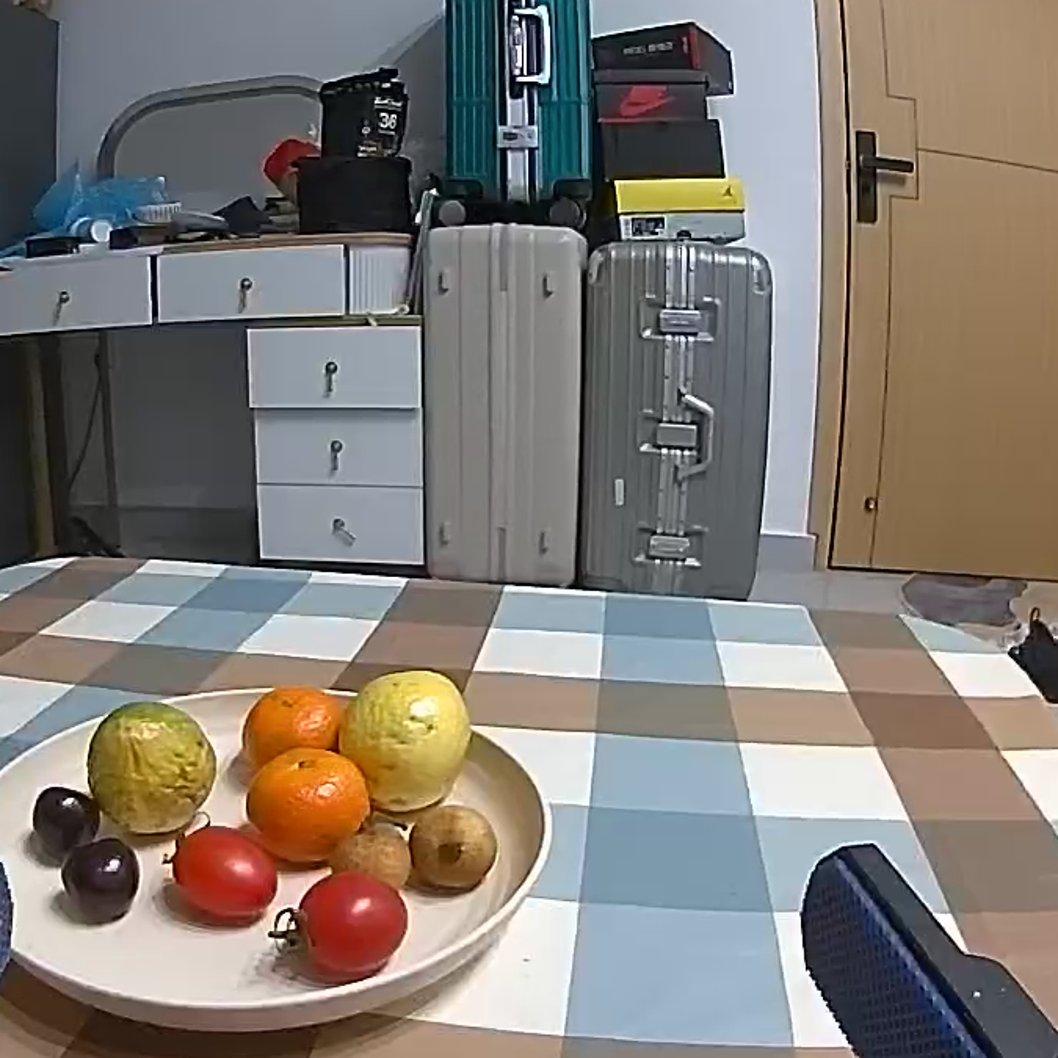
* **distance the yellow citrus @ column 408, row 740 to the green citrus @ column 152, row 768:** 3.5 inches.
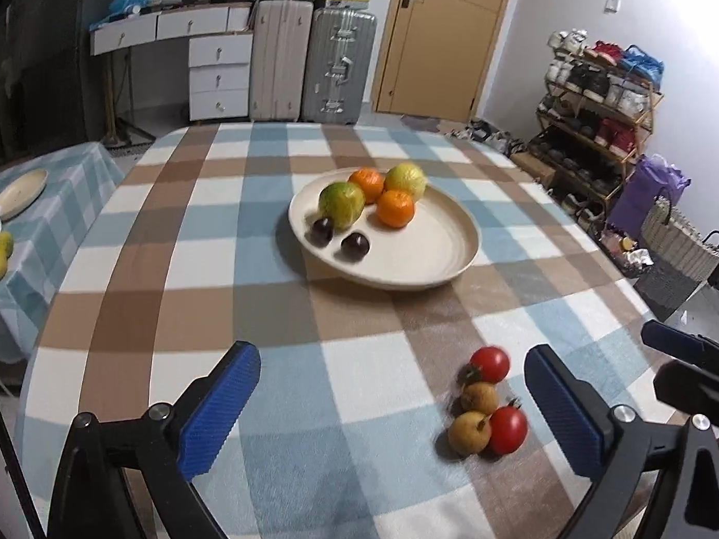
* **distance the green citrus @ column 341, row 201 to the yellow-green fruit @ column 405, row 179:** 3.7 inches.
